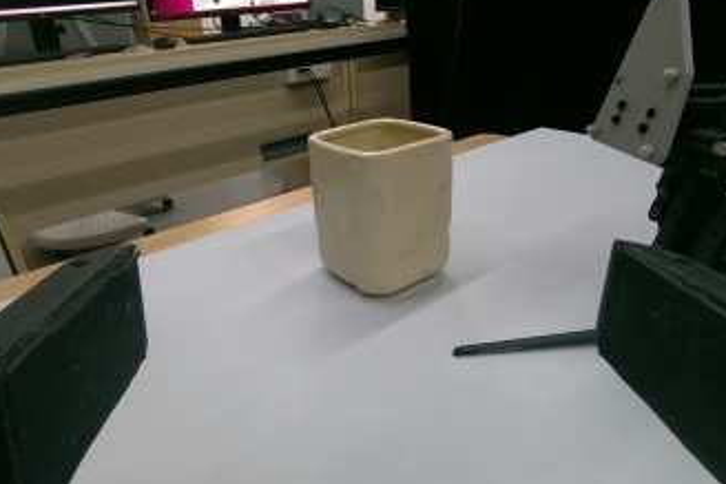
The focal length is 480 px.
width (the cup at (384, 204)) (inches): 3.7
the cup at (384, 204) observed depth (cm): 30.6
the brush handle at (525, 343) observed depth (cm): 28.1
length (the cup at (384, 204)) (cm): 13.6
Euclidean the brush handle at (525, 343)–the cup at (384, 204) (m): 0.118
